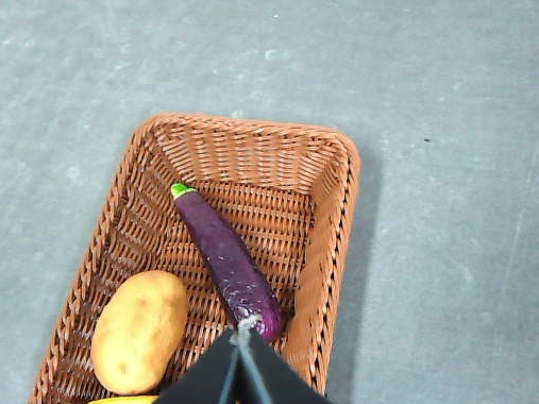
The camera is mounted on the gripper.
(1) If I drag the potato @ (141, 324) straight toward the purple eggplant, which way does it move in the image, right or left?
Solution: right
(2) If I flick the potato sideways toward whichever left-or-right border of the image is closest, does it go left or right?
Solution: left
